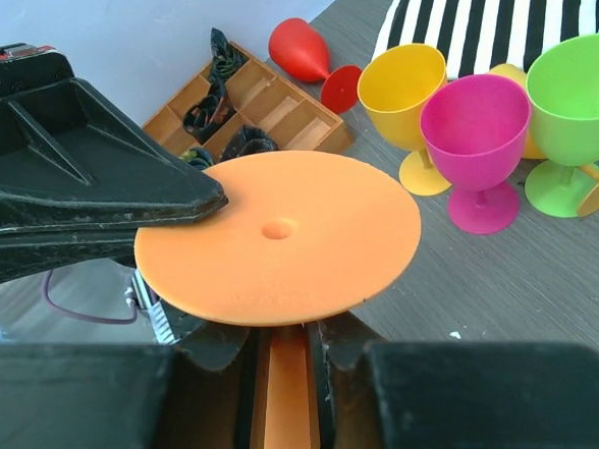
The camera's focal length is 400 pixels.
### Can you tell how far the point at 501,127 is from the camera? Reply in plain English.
Looks like 36.4 cm.

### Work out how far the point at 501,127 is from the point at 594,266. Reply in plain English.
My estimate is 16.7 cm.

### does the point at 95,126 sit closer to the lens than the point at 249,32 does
yes

